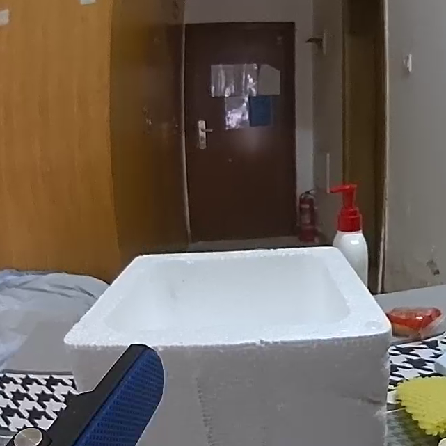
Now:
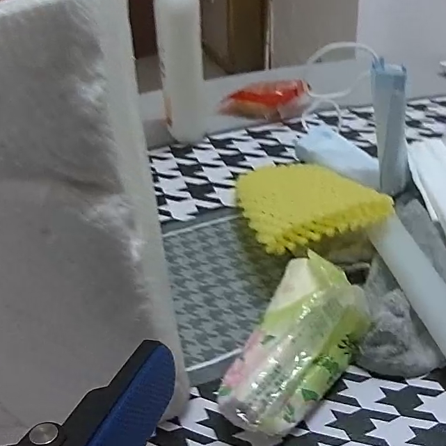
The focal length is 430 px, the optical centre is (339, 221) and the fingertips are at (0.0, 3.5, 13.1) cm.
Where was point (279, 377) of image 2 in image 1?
out of view
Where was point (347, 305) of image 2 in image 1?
out of view
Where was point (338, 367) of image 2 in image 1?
out of view
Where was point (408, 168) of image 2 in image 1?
out of view
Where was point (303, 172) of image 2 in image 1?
[442, 382]
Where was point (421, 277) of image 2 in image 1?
out of view
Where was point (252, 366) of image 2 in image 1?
out of view
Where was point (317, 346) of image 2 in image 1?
out of view
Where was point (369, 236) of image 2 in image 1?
out of view
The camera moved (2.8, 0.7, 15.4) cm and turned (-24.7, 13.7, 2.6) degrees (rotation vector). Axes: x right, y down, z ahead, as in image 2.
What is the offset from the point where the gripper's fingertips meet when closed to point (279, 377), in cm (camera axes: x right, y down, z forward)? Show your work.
Same point in image 1: out of view, so can't triangulate
Depth ≈ 15.1 cm
Right of the camera ≈ -2.2 cm
Down from the camera ≈ 5.8 cm
Offset = (right, down, depth) - fingertips = (-2.2, 5.8, 15.1) - (0.0, 3.5, 13.1) = (-2.2, 2.3, 2.0) cm
If I closed now, would that point be between the fingertips? no
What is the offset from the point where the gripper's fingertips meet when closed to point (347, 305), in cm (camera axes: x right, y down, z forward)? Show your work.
Same point in image 1: out of view, so can't triangulate
Depth ≈ 17.3 cm
Right of the camera = (x - centre x) × depth / focal length = (347 - 339) × 17.3 / 430 = 0.3 cm
Down from the camera = (y - centre y) × depth / focal length = (305 - 221) × 17.3 / 430 = 3.4 cm
Offset = (right, down, depth) - fingertips = (0.3, 3.4, 17.3) - (0.0, 3.5, 13.1) = (0.3, -0.1, 4.2) cm
If I closed now, would that point be between the fingertips? no
